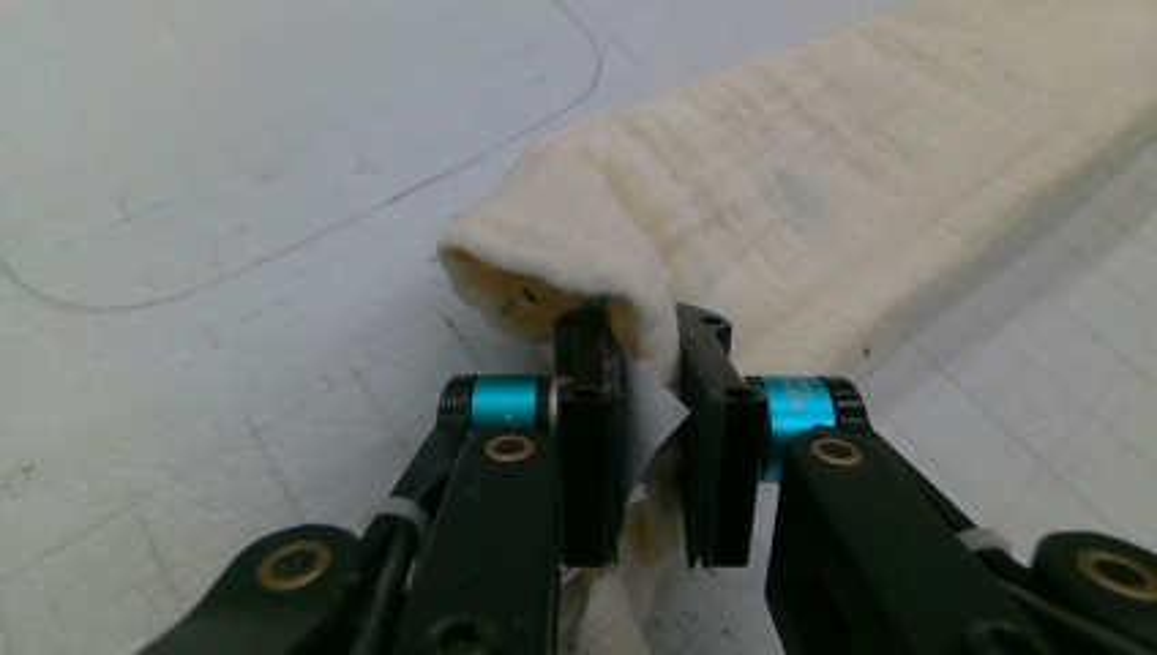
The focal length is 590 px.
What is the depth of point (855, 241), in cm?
12.2
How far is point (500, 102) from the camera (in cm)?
15.0
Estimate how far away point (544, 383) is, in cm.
8.0
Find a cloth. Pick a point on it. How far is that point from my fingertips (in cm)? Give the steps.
Where the fingertips would meet: at (629, 366), depth ~ 11.4 cm
Cloth: at (699, 216), depth ~ 12.3 cm
Ahead = object depth - fingertip depth = 12.3 - 11.4 = 0.9 cm
Right of the fingertips ~ 1.6 cm
Down from the fingertips ~ -3.1 cm
Distance = sqrt(ahead**2 + right**2 + down**2) = sqrt(0.9**2 + 1.6**2 + (-3.1)**2) = 3.6 cm
